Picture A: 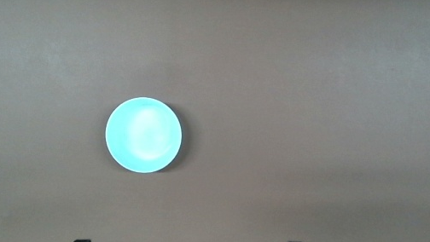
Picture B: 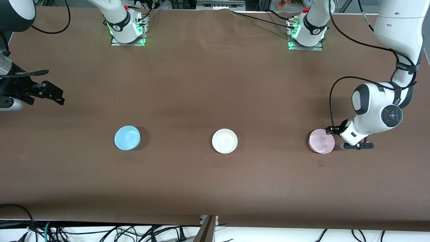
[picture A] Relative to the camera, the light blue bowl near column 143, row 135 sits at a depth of 553 millimetres.
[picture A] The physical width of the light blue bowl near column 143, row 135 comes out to 123 millimetres.
